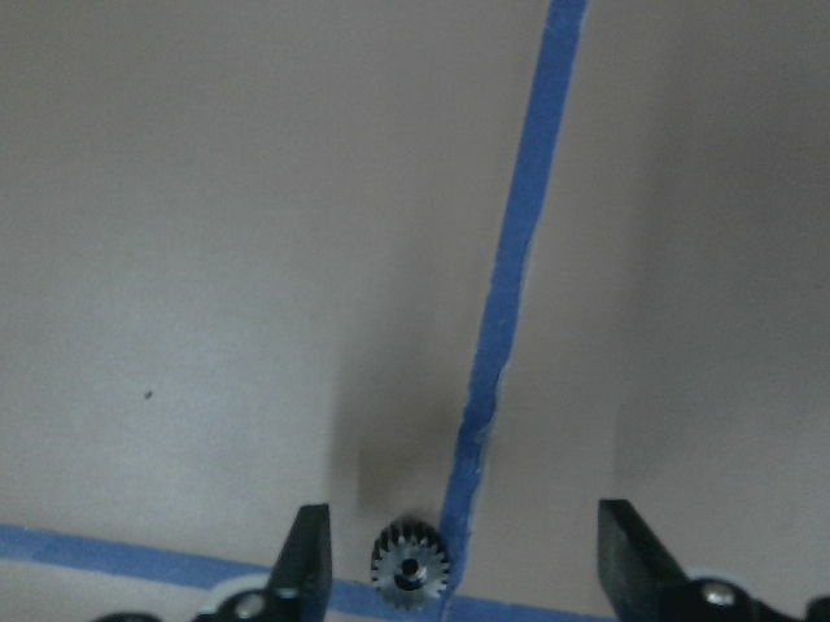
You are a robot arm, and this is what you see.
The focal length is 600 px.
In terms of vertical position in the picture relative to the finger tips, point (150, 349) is further up.
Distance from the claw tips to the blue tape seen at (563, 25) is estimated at 139 millimeters.
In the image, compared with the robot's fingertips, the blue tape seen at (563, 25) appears higher.
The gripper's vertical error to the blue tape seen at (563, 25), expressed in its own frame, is 135 millimeters up.
